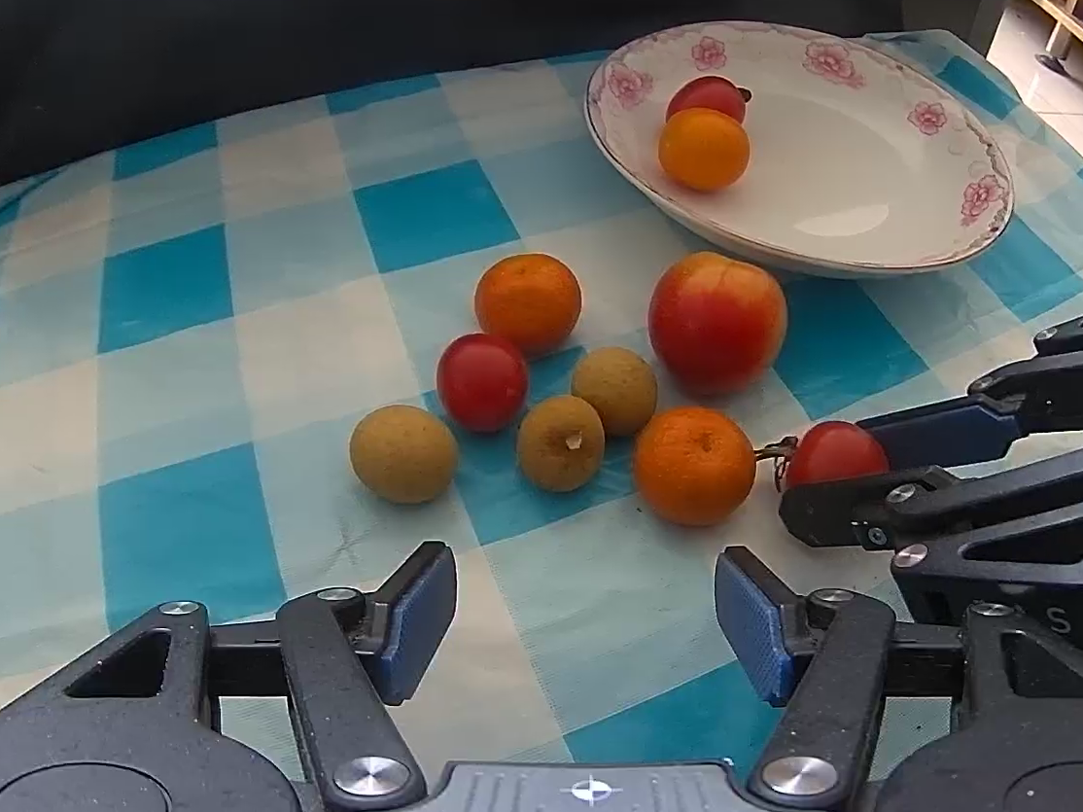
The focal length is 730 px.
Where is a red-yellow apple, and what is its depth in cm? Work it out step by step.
Pixel: (716, 319)
Opposite edges: (650, 307), (780, 349)
Span in the image = sqrt((780 - 650)**2 + (349 - 307)**2) = 137 px
Physical span ~ 4.0 cm
Depth = focal length * physical span / span in the image = 730 * 4.0 / 137 = 21.3 cm
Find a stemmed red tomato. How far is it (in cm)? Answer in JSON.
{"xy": [836, 451], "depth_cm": 18.6}
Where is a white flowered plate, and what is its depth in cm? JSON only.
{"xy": [873, 243], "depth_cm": 26.1}
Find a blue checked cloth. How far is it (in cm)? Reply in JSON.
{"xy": [202, 280], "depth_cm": 23.9}
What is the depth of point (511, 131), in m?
0.30
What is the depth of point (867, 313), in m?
0.25
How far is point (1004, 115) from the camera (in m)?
0.33
